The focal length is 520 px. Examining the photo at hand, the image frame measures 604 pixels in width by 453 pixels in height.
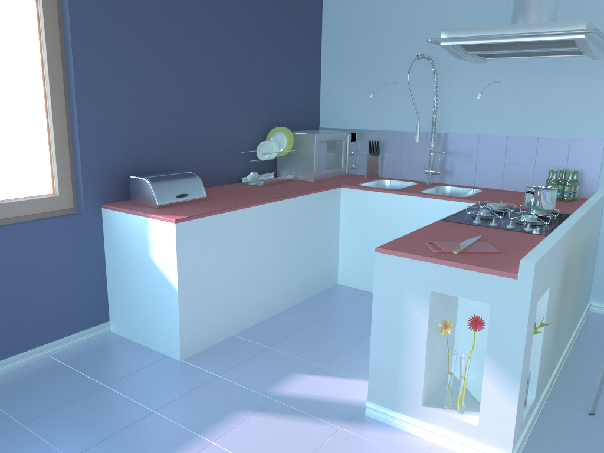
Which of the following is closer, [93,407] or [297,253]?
[93,407]

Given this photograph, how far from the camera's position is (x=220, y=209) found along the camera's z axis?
2803mm

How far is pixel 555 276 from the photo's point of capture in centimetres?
216

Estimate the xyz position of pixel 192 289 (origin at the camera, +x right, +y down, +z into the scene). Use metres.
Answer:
(-0.57, 0.33, 2.70)

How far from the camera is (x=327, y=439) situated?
6.89ft

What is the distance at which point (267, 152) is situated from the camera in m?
3.71

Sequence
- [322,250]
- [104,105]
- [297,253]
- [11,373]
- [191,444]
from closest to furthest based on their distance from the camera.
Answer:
1. [191,444]
2. [11,373]
3. [104,105]
4. [297,253]
5. [322,250]

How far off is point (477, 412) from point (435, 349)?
29cm

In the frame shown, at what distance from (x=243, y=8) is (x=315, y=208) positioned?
1440mm

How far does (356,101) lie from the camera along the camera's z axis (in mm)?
4241

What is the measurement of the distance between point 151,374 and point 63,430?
20.3 inches

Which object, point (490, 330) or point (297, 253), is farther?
point (297, 253)

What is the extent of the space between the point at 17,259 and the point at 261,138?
1.90 m

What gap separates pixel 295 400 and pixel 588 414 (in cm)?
129

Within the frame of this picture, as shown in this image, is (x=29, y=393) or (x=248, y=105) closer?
(x=29, y=393)

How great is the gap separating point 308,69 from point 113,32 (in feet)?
5.97

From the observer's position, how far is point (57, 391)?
2.40 m

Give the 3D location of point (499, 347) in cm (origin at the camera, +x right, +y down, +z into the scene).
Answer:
(71, 43, 188)

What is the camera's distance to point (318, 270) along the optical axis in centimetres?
368

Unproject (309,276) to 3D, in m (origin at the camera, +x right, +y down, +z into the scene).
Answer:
(0.05, 0.35, 3.60)

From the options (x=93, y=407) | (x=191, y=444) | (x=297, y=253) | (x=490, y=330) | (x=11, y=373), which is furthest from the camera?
(x=297, y=253)

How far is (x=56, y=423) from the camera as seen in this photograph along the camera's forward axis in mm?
2165

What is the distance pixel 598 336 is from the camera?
310cm
